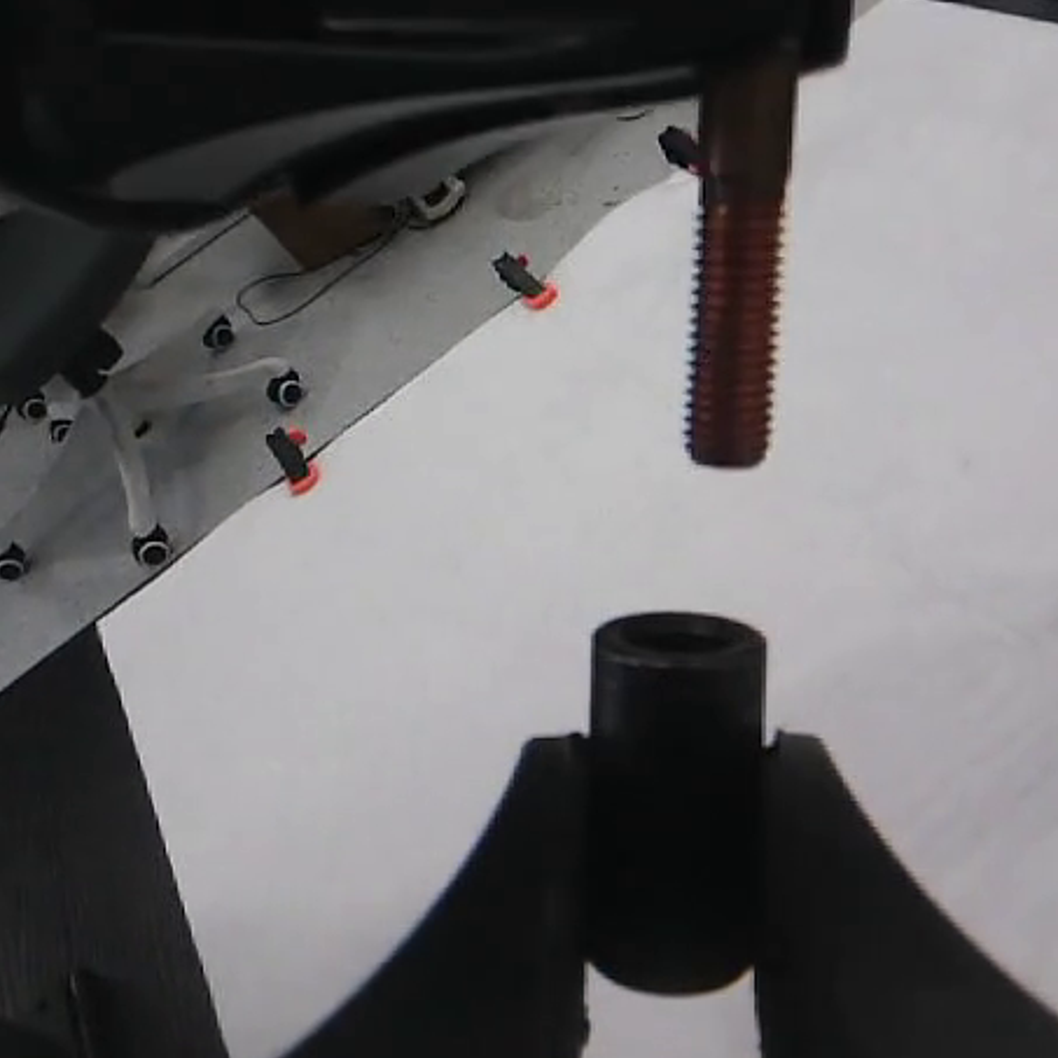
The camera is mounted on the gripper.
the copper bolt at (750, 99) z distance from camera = 10 cm.
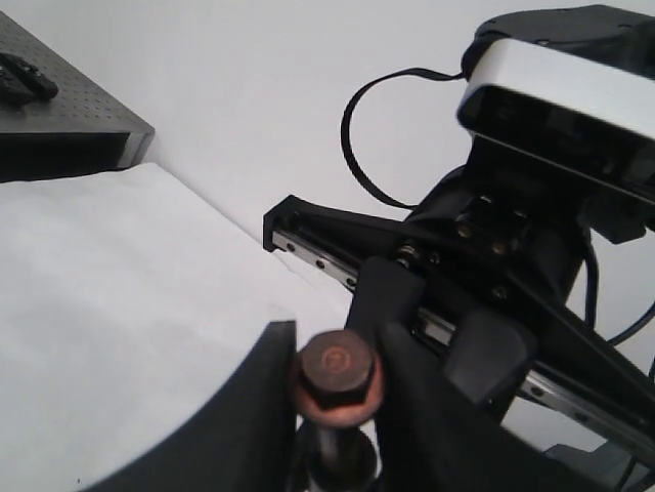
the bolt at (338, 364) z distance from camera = 9 cm.
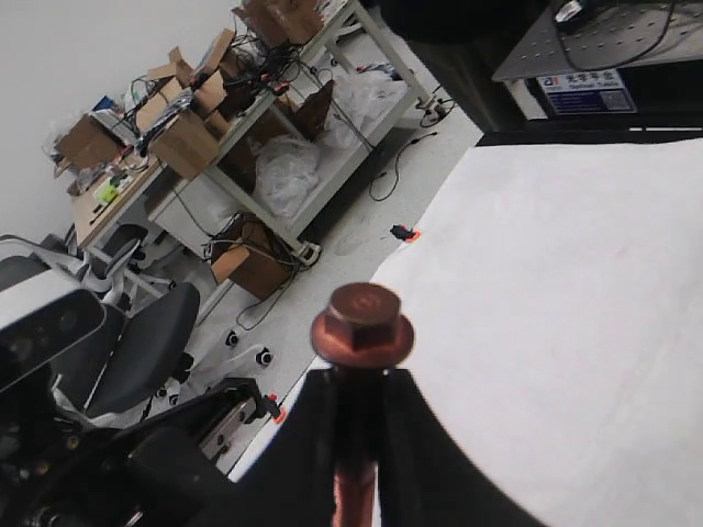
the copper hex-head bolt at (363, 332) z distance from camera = 9 cm.
